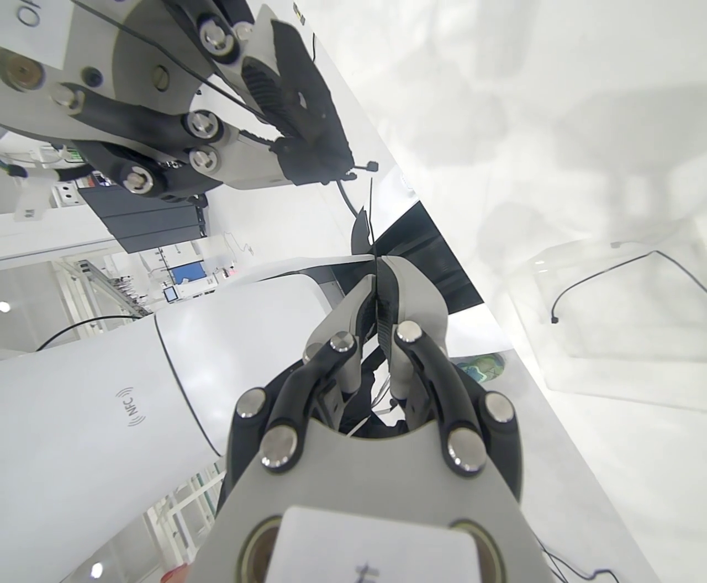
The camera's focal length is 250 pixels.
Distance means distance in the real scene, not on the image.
How much is the distance from point column 414, row 173 to point column 154, row 479? Round it.
43 centimeters.
Which is farther away in this picture, point column 518, row 104 or point column 154, row 479?
Point column 154, row 479.
For this image, determine the depth of point column 414, row 173. Round it.
26 centimeters.
From point column 518, row 104, how far is point column 401, row 304? Round it.
18 centimeters.
Work out how far point column 383, row 37 is from the camera's viewpoint. Round it.
23 centimeters.
Give me the range from the camera to point column 185, row 221. Round it.
394 centimeters.
